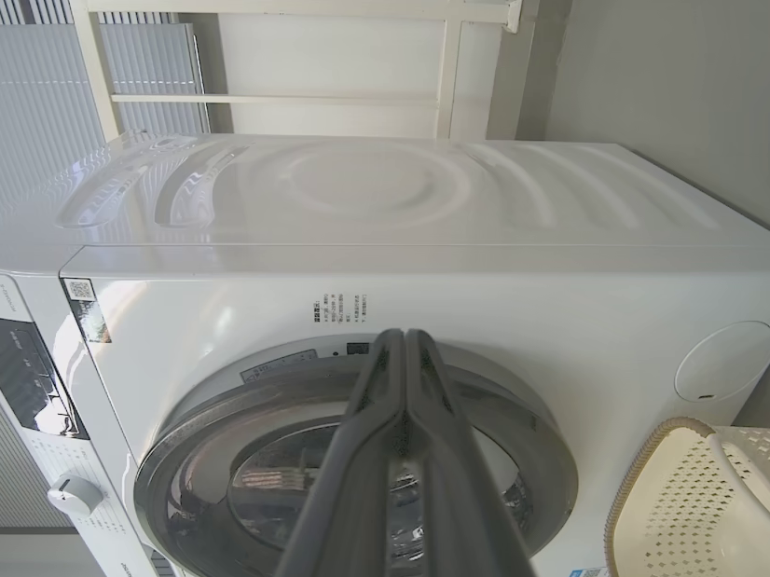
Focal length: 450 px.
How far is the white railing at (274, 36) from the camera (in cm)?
95.8
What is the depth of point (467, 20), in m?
0.989
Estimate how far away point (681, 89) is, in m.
0.604
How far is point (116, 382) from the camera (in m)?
0.410
